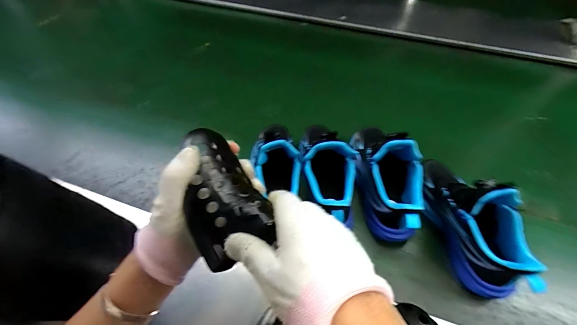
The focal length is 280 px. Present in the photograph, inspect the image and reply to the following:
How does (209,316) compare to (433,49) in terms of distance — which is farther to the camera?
(433,49)

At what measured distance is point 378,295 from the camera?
0.560ft

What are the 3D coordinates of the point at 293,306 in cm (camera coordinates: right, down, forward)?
(0.3, 8.6, 16.8)

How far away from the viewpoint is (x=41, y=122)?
43.43 inches

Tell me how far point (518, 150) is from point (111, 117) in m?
1.555

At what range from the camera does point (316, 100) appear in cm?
97.2

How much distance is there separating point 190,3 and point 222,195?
104.5 centimetres

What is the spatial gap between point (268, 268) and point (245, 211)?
0.060 metres

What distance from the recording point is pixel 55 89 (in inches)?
40.09

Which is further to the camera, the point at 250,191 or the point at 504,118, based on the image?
the point at 504,118

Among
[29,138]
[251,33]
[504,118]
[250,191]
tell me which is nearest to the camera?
[250,191]

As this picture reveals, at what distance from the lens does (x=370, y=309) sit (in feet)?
0.527

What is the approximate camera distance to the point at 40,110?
1068 mm

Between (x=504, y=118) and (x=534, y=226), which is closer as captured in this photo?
(x=534, y=226)

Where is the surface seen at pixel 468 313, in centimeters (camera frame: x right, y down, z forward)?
(27.5, 23.1, 43.2)

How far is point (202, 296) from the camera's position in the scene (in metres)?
0.430

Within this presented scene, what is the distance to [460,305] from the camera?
0.442 metres

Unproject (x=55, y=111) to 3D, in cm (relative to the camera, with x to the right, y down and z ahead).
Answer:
(-88.9, -19.5, 108.0)

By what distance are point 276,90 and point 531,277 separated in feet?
2.391

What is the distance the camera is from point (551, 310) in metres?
0.440

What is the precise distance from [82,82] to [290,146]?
1.039 meters

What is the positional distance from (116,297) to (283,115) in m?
0.708

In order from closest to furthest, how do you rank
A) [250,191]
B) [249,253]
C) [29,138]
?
1. [249,253]
2. [250,191]
3. [29,138]
